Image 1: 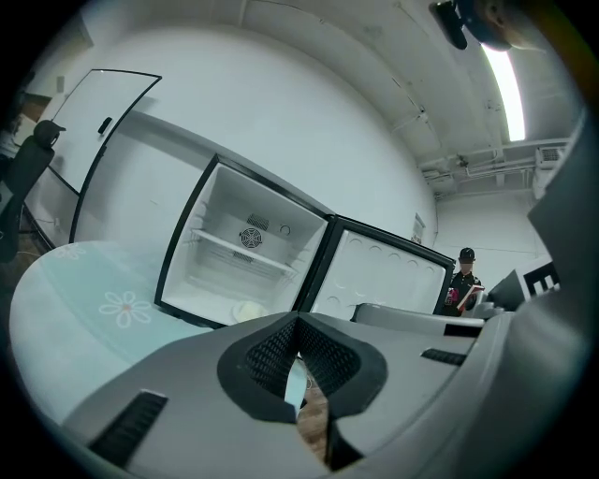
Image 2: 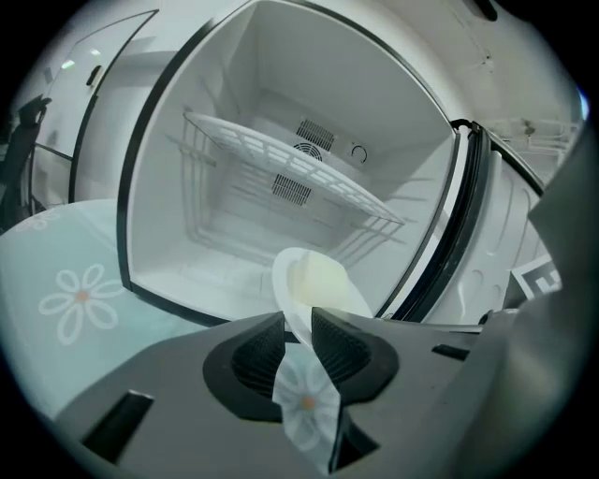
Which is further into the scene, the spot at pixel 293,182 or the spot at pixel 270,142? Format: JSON {"value": "spot at pixel 293,182"}
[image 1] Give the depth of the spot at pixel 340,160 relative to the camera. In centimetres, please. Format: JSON {"value_cm": 103.1}
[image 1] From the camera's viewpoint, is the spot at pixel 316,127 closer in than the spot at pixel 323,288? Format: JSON {"value": false}
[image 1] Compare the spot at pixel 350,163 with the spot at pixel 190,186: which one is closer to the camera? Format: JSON {"value": "spot at pixel 190,186"}
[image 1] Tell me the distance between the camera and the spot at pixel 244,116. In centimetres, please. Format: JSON {"value_cm": 72.1}
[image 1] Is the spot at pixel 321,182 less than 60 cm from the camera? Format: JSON {"value": false}
